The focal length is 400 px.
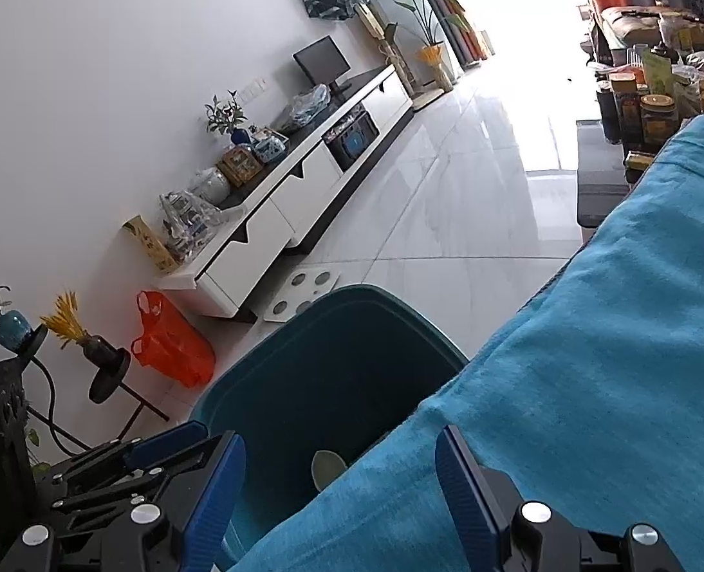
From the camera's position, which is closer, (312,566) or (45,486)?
(312,566)

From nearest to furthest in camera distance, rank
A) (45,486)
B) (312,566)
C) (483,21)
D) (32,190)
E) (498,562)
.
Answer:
1. (498,562)
2. (312,566)
3. (45,486)
4. (32,190)
5. (483,21)

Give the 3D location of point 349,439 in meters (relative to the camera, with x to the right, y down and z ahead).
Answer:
(-0.002, 0.152, 0.371)

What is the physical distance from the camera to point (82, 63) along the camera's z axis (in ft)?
4.22

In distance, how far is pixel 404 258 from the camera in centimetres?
149.1

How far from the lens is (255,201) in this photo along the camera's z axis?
1.63m

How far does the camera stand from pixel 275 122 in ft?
6.92

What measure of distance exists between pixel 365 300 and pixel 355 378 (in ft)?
0.29

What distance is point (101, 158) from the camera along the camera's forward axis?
4.626 ft

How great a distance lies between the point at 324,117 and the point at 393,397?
197.7cm

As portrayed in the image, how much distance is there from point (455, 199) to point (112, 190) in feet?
4.83

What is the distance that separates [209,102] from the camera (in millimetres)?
1804

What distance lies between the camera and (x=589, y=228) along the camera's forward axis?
616mm

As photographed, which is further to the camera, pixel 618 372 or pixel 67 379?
pixel 67 379

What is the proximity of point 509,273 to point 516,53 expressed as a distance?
9.476 ft

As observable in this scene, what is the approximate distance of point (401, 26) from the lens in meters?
2.60

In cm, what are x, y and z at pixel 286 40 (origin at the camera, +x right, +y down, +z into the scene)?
(-40.0, -162.0, 219.5)
